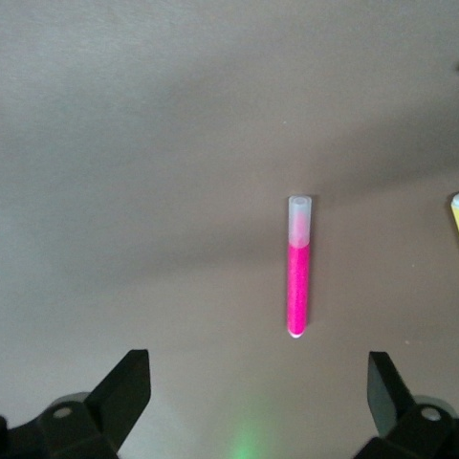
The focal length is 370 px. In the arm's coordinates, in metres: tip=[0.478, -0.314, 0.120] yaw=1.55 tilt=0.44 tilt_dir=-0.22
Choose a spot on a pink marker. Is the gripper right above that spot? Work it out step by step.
Pink marker: at (298, 269)
Going straight down, the gripper lands at: (283, 232)
Offset right in the picture ≈ 0.012 m
Offset up in the picture ≈ -0.026 m
Picture right, in the arm's axes = (cos(yaw), sin(yaw)) = (cos(1.55), sin(1.55)) = (0.021, 1.000)
Picture up, in the arm's axes = (-sin(yaw), cos(yaw)) = (-1.000, 0.021)
Move = offset right × picture right + offset up × picture up = 0.012 × (0.021, 1.000) + (-0.026) × (-1.000, 0.021) = (0.026, 0.011) m
Target = tip + move = (0.478, -0.314) + (0.026, 0.011) = (0.504, -0.303) m
Length of the move = √(0.026² + 0.011²) = 0.028 m
Lined up (within 0.02 m)? 0.028 ≥ 0.02, so no
